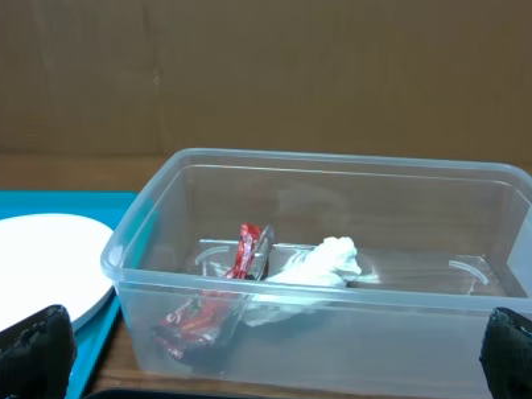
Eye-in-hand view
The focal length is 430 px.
How should I move, left or right, to get my gripper in line with the red printed snack wrapper? left
Would the red printed snack wrapper remain out ahead of the end effector after it moves 8 inches forward? no
